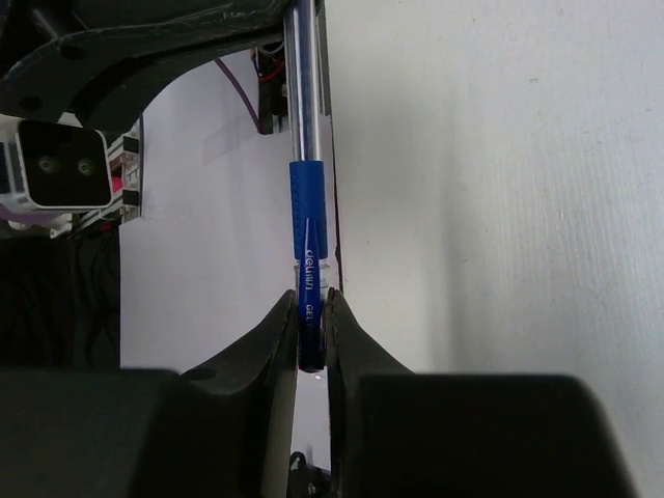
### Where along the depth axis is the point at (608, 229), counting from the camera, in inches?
10.4 in

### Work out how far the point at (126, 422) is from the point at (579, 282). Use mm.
306 mm

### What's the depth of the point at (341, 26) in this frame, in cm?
44.2 cm

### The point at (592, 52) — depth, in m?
0.276 m

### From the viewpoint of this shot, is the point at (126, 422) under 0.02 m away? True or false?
false

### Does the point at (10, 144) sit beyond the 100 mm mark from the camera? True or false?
true

